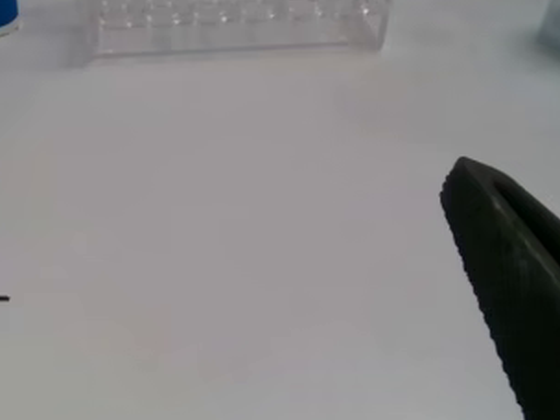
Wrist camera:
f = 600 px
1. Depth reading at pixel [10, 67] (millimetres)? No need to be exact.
Pixel [10, 67] lies at roughly 439 millimeters from the camera.
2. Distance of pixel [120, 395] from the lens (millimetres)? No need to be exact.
Along the camera's viewing axis, pixel [120, 395] is 242 millimeters out.
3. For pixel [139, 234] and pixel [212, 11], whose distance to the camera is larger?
Of the two, pixel [139, 234] and pixel [212, 11], the farther is pixel [212, 11].
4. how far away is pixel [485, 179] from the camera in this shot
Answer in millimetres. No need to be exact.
Pixel [485, 179] lies at roughly 118 millimeters from the camera.
